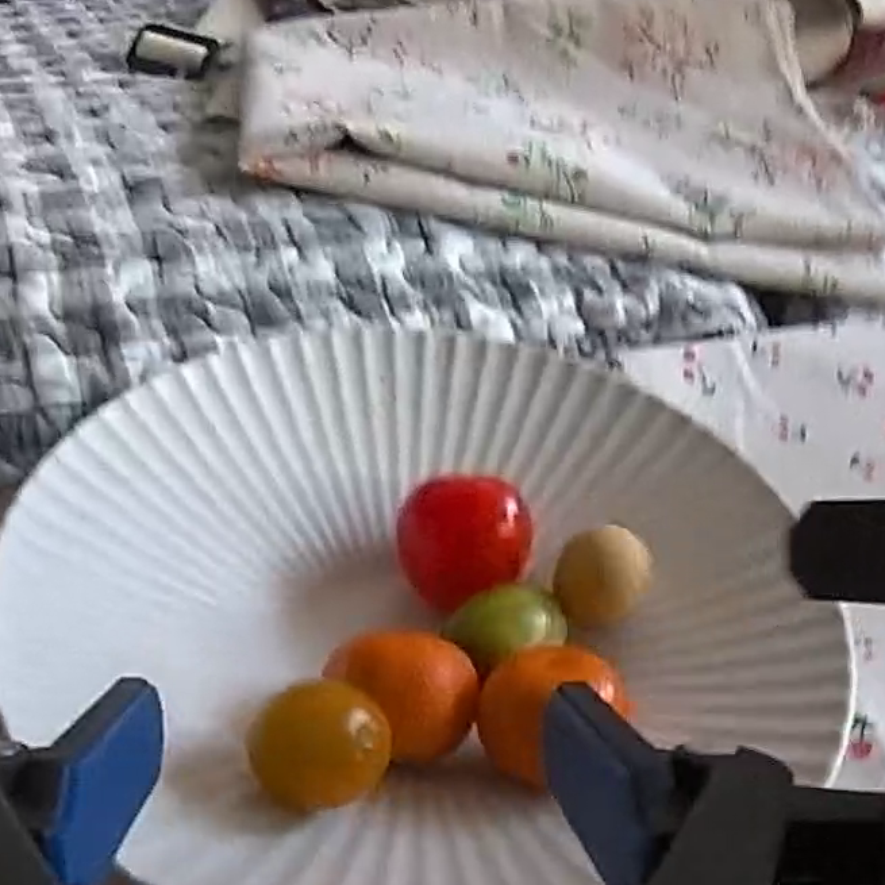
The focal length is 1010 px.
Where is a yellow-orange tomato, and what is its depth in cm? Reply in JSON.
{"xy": [318, 742], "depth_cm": 20.3}
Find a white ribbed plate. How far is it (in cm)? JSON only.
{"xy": [166, 530], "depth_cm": 27.4}
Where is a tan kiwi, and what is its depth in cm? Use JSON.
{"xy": [601, 577], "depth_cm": 25.5}
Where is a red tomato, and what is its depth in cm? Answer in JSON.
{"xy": [464, 519], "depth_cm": 26.6}
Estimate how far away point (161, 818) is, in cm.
19.4
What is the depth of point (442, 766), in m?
0.234
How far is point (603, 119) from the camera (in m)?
0.482
